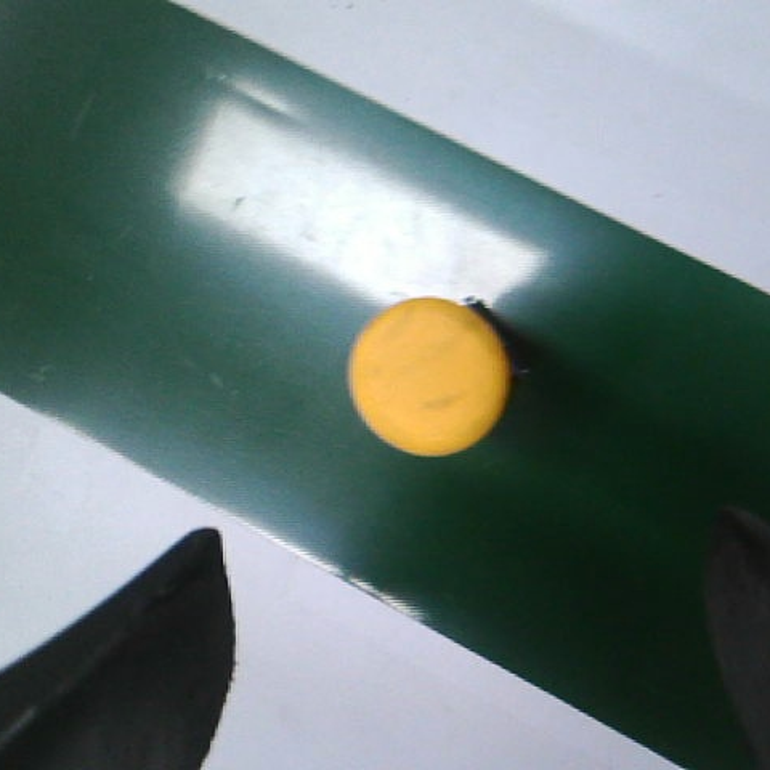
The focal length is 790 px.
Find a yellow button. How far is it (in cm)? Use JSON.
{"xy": [429, 364], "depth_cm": 15.0}
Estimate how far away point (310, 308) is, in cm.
26.0
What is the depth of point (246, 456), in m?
0.265
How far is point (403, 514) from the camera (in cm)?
26.1
